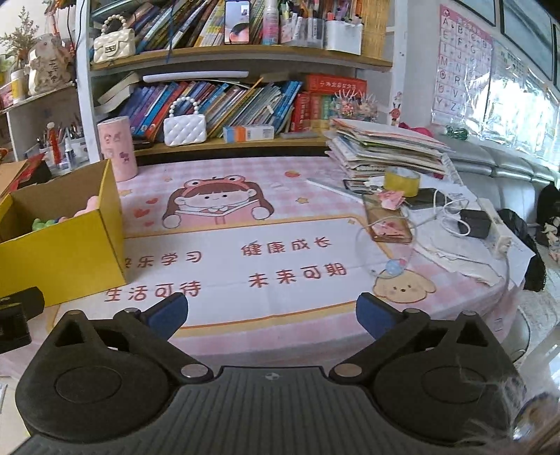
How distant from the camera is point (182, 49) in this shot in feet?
1.846

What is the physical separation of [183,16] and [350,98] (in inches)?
23.64

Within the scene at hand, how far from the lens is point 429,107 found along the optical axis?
1044 mm

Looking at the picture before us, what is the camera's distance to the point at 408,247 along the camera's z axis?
0.413 meters

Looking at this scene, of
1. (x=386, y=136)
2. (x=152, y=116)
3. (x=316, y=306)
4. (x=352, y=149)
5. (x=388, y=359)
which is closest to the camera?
(x=388, y=359)

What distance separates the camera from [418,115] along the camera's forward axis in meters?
1.067

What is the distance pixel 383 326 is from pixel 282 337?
19.9cm

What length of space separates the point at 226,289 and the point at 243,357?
0.100 meters

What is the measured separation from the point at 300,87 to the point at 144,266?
2.516 feet

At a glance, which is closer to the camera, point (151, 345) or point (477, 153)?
point (151, 345)

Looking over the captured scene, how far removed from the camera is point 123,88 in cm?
61.4

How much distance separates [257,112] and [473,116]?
4.306 ft

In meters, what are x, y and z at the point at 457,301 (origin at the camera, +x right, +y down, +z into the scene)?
(0.279, 0.103, 0.309)

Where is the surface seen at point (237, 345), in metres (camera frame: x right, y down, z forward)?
(-0.037, 0.122, 0.263)

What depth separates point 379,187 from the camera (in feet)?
1.925

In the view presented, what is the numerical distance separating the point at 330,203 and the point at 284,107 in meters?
0.434

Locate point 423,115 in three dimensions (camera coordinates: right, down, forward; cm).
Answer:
(77.3, -59.7, 106.6)

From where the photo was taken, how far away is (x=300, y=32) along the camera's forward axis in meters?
0.569

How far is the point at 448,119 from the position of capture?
1.086 meters

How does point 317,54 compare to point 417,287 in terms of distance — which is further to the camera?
point 317,54

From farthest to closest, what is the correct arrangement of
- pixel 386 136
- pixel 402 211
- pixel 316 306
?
pixel 386 136
pixel 402 211
pixel 316 306

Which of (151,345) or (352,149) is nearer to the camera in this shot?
(151,345)

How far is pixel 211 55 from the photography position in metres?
0.660
